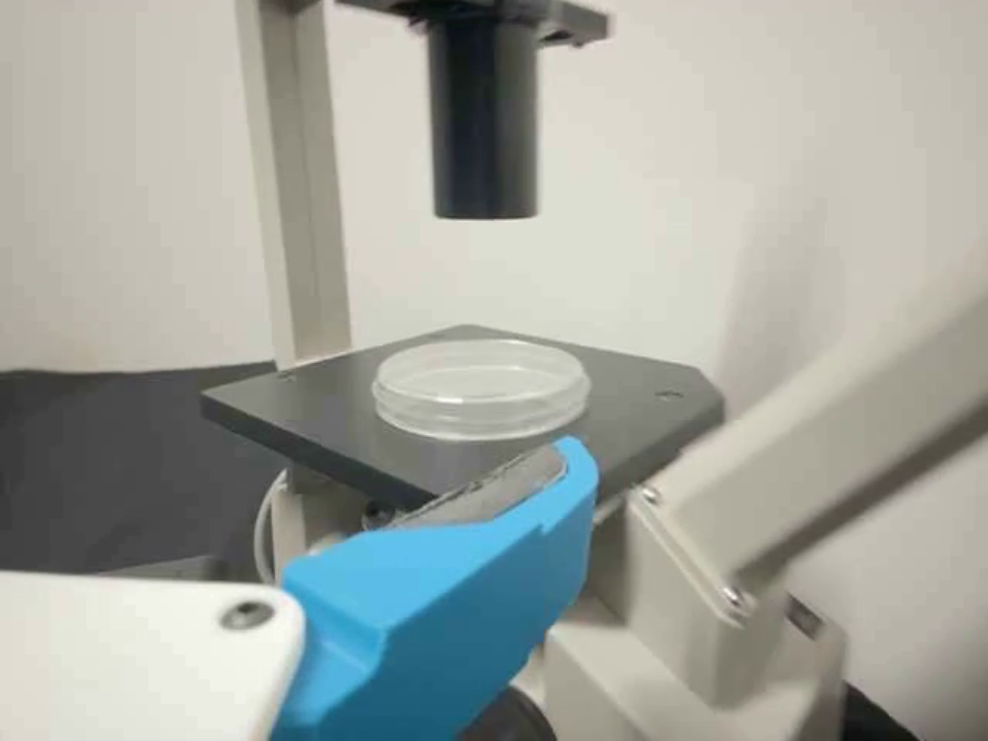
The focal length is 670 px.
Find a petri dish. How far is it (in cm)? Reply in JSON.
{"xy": [468, 389], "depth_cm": 25.7}
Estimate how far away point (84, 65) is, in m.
0.86
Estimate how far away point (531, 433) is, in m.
0.25
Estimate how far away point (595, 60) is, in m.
0.46
